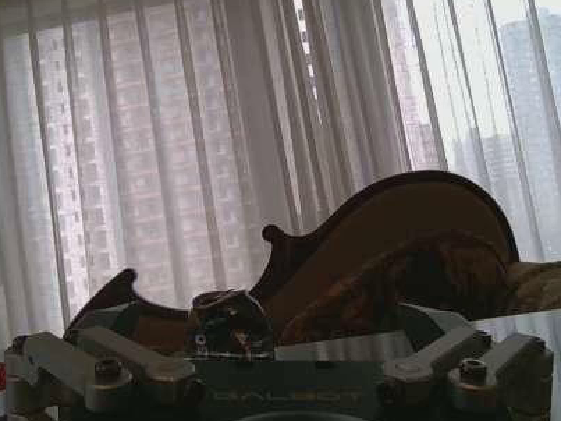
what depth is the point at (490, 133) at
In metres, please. About 2.53 m.
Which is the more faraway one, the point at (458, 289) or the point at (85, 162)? It's the point at (85, 162).
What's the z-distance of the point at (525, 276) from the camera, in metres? About 1.57 m.
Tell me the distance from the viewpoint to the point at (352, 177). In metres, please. It's about 2.56 m away.
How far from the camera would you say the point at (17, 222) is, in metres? Its depth is about 2.64 m.
